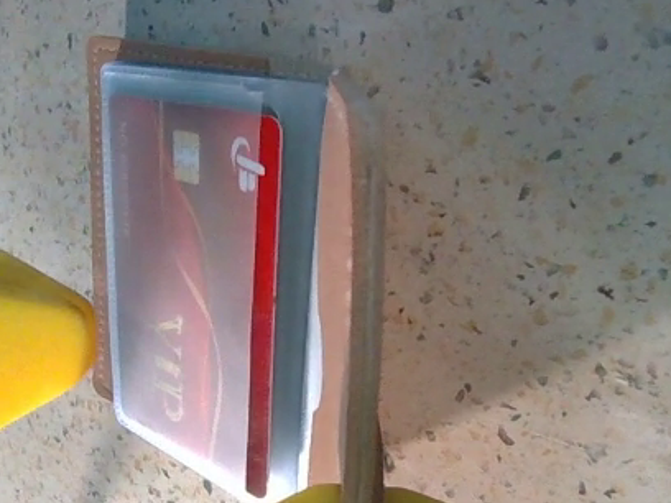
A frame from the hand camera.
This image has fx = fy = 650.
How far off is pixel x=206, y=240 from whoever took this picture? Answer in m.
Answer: Pixel x=206, y=240 lies at roughly 0.140 m from the camera.
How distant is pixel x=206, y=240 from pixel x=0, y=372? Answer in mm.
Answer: Pixel x=206, y=240 lies at a distance from pixel x=0, y=372 of about 48 mm.
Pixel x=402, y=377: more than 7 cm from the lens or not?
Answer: Yes
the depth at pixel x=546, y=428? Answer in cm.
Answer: The z-distance from the camera to pixel x=546, y=428 is 11.9 cm.
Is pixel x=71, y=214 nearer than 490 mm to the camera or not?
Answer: Yes
